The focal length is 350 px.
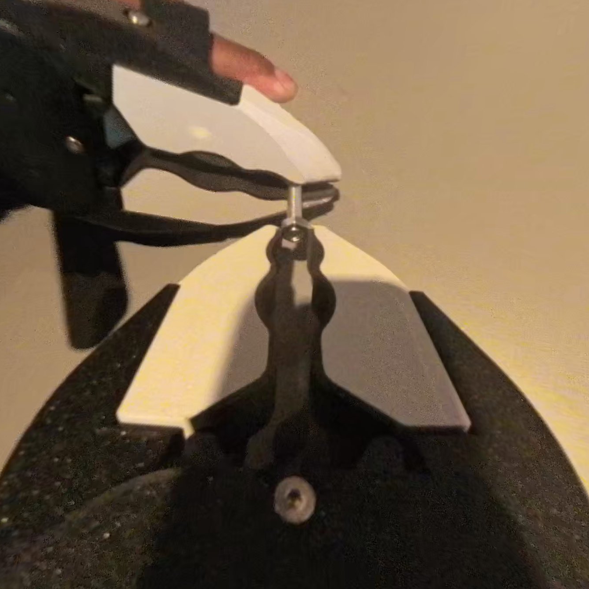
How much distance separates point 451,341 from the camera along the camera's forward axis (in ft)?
0.26

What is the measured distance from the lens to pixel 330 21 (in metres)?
0.21

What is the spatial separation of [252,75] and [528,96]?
0.14 m

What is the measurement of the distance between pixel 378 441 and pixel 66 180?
146mm

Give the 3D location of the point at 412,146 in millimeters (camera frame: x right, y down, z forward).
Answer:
(61, -77, 174)

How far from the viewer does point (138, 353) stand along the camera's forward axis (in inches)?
2.98

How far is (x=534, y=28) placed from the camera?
17.4 centimetres

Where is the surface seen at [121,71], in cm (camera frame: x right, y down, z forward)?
(-5.5, -7.2, 10.5)

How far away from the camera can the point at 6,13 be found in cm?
9.1

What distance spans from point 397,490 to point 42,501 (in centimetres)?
5.1

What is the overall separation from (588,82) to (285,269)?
0.565ft

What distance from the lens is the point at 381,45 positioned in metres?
0.20

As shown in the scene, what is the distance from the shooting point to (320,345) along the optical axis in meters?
0.08

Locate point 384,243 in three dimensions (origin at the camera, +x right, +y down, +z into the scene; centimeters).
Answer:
(4.2, -2.5, 16.5)

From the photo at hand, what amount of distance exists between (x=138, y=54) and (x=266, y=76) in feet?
0.17

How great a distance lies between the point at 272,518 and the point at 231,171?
13.1 centimetres

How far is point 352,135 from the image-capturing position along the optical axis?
18.4 centimetres

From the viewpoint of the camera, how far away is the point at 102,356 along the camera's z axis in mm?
75
